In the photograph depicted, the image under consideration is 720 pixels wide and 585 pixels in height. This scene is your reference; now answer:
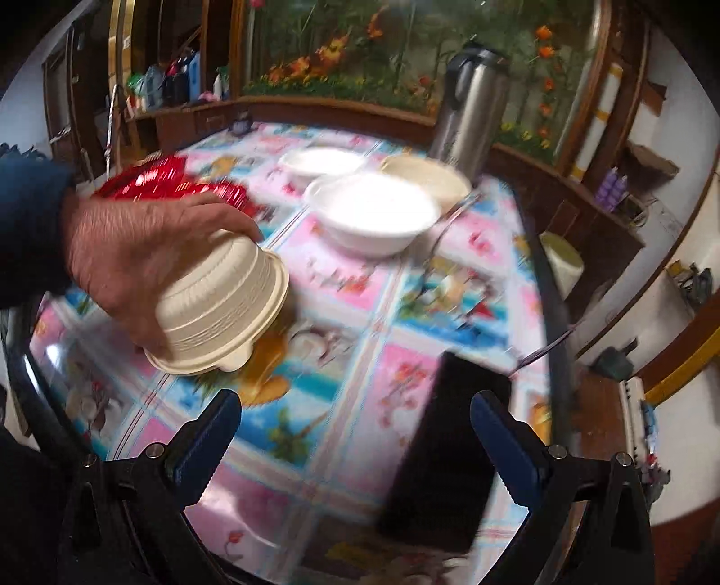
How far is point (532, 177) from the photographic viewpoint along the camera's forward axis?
1.024m

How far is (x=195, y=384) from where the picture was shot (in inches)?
7.55

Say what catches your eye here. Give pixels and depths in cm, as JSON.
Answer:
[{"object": "upturned bowl", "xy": [220, 309], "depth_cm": 15.7}, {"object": "black phone", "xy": [444, 450], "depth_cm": 18.2}, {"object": "bench", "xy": [361, 316], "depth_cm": 25.8}, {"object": "steel flask", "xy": [471, 113], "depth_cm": 38.0}]

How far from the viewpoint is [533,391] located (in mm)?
223

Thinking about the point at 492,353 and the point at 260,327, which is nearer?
the point at 260,327

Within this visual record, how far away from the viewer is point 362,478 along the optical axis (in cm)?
16.9

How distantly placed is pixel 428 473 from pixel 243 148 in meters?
0.667

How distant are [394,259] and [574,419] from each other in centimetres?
27.3

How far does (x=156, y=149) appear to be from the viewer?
4.962 feet

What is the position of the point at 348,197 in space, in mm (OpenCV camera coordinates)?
(-10, -150, 346)

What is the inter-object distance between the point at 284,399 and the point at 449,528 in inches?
6.29

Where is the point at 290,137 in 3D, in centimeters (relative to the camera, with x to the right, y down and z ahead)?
(-16.2, -43.0, 57.5)

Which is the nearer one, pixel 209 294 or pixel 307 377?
pixel 209 294

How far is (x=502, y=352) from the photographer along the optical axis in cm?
25.1

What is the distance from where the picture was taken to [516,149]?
1014 mm

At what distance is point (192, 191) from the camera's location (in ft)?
1.075

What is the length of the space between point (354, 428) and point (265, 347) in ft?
0.328

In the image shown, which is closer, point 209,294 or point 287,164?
point 209,294
